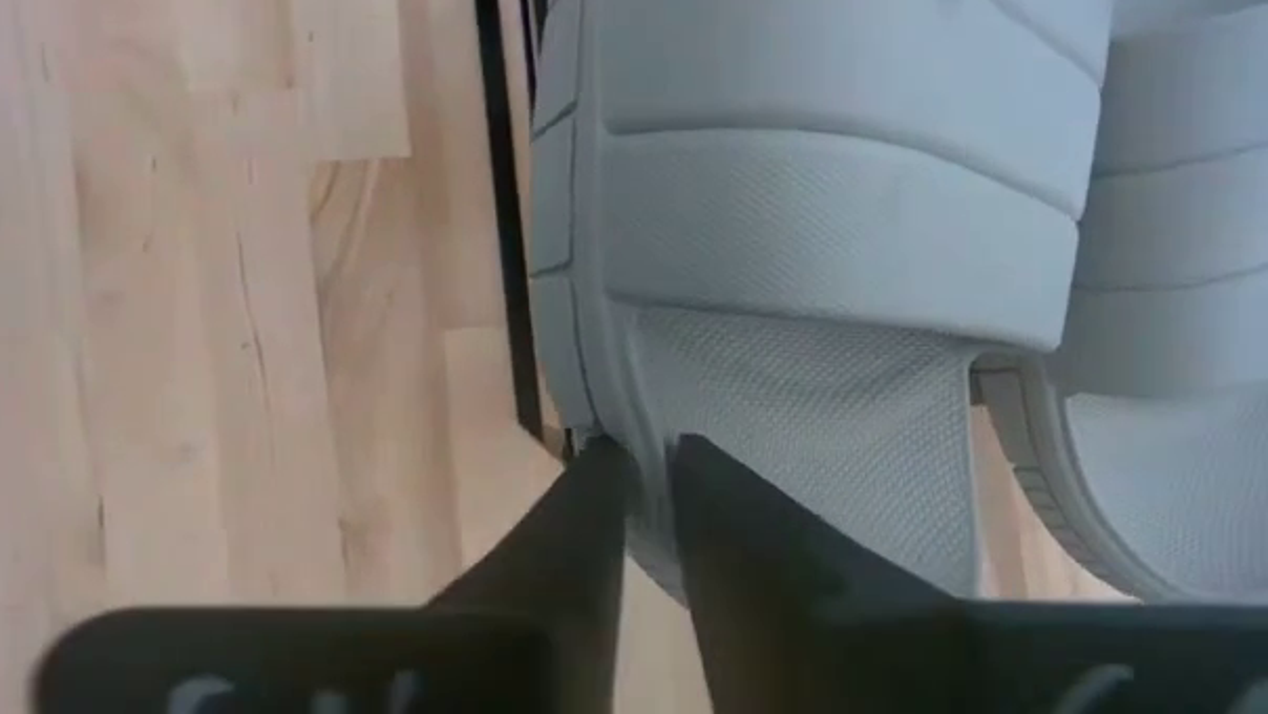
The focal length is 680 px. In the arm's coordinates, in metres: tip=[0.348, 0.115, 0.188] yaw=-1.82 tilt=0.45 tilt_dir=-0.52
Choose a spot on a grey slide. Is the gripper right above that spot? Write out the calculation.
Grey slide: pixel (817, 116)
Where the gripper would land: (559, 411)
Error right in the image ≈ 0.020 m
Error up in the image ≈ 0.051 m
Image right, in the arm's axes = (cos(yaw), sin(yaw)) = (cos(-1.82), sin(-1.82)) = (-0.247, -0.969)
Image up, in the arm's axes = (-sin(yaw), cos(yaw)) = (0.969, -0.247)
Move = error right * image right + error up * image up = 0.020 * (-0.247, -0.969) + 0.051 * (0.969, -0.247) = (0.044, -0.032) m
Target = tip + move = (0.348, 0.115) + (0.044, -0.032) = (0.392, 0.083) m
Length of the move = sqrt(0.044^2 + (-0.032)^2) = 0.054 m
Lined up (within 0.02 m)? 0.054 >= 0.02, so no
